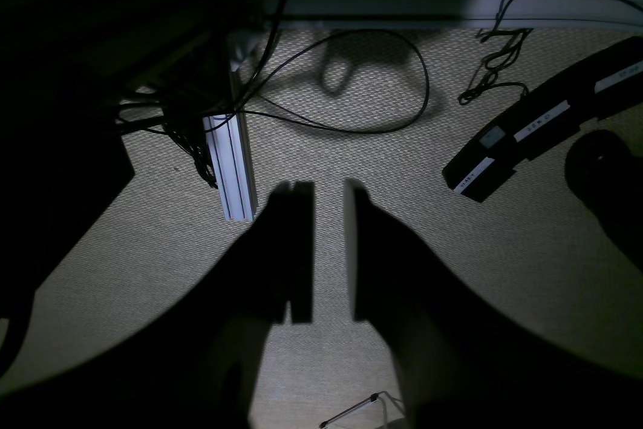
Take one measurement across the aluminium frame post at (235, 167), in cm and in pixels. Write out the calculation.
True size ≈ 7.7 cm
Opposite edges: (214, 171), (251, 165)
Size in the image = √((251 − 214)² + (171 − 165)²) = 37 px
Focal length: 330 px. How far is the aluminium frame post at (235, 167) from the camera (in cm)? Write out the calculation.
Distance from the camera = focal length × true size / size in the image = 330 × 7.7 / 37 = 68.7 cm
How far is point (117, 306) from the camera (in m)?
0.996
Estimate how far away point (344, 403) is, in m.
1.369
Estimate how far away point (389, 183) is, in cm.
71.1
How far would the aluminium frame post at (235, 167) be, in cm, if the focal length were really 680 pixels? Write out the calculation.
Distance from the camera = focal length × true size / size in the image = 680 × 7.7 / 37 = 141.5 cm
